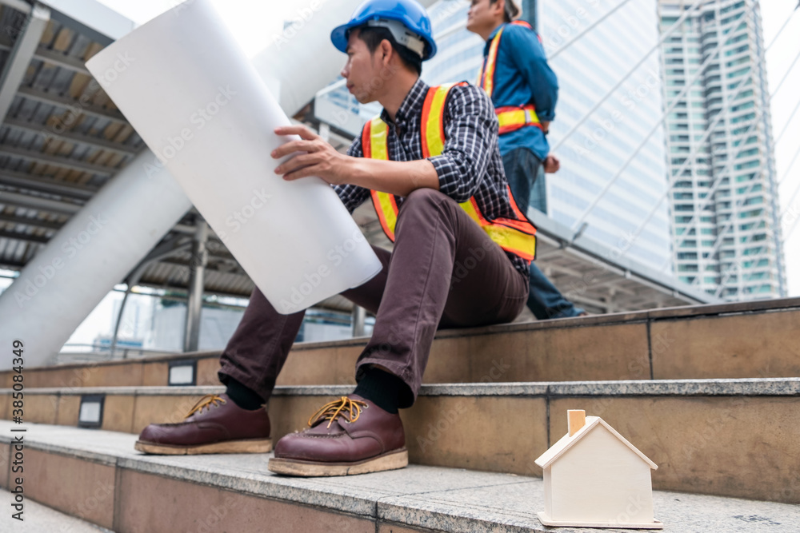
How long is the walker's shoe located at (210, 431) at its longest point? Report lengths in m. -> 0.28
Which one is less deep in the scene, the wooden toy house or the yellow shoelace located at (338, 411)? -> wooden toy house
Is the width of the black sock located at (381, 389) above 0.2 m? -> No.
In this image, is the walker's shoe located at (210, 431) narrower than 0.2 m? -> Yes.
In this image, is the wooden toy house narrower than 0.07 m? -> No.
